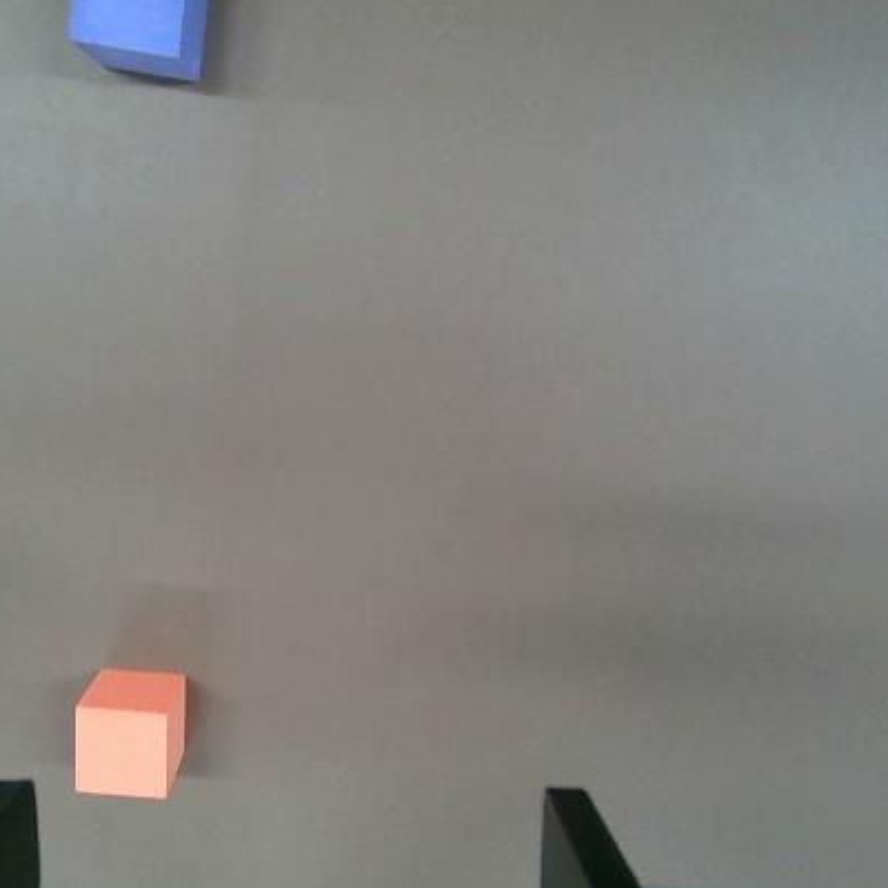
Would a small pan to the right move the purple block at (140, 9) closer to the edge of the picture?
[1] yes
[2] no

1

Hit the purple block at (140, 9) sideways toward the farthest side edge of the frame. Which way is that, left or right?
[1] right
[2] left

1

